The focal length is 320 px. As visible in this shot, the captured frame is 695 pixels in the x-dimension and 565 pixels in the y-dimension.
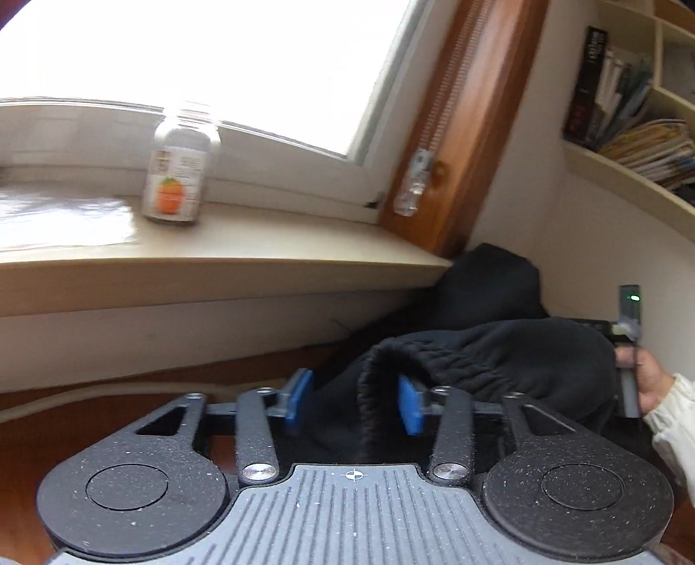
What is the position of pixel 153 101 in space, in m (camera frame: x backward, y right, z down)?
(-0.212, -0.180, -0.171)

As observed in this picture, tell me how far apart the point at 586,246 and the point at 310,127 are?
892 millimetres

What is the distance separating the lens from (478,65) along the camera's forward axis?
1.112 feet

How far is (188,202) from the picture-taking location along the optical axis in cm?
19.4

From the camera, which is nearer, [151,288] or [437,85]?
[151,288]

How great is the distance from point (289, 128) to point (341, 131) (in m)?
0.075

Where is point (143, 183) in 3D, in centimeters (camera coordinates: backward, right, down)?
(-22.2, -17.9, -9.3)

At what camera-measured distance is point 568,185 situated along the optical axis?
813 mm

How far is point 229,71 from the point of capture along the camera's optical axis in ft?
0.802

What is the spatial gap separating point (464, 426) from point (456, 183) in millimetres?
372

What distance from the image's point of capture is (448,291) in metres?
0.376

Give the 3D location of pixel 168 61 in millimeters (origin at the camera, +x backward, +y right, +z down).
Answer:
(-198, -167, -206)

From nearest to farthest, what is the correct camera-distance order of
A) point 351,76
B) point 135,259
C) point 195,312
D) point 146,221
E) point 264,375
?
1. point 135,259
2. point 146,221
3. point 195,312
4. point 264,375
5. point 351,76

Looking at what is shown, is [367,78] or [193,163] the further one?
[367,78]

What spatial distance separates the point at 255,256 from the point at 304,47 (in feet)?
0.851

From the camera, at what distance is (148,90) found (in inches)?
7.95

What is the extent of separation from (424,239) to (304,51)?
0.926 feet

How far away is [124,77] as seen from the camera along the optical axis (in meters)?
0.177

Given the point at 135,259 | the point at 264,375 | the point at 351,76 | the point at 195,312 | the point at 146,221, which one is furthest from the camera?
the point at 351,76

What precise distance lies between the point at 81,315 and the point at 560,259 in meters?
1.090

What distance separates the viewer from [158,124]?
0.680 feet

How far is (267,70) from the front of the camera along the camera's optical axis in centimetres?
27.0

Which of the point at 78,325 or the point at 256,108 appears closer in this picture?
the point at 78,325
